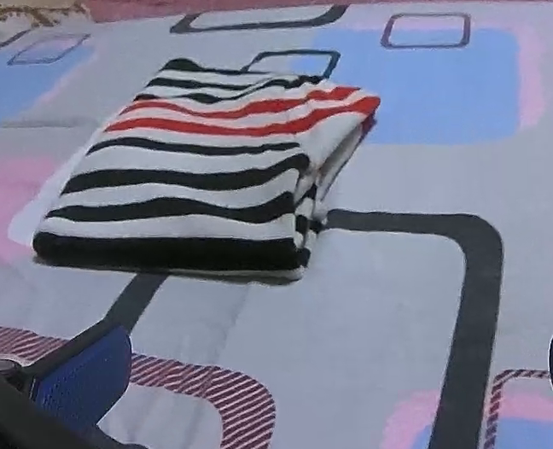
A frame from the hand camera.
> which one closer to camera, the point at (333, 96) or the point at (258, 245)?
The nearer one is the point at (258, 245).
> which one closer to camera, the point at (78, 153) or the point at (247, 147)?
The nearer one is the point at (247, 147).
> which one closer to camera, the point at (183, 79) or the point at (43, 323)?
The nearer one is the point at (43, 323).
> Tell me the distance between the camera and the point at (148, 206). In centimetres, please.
Close to 47.0 centimeters.
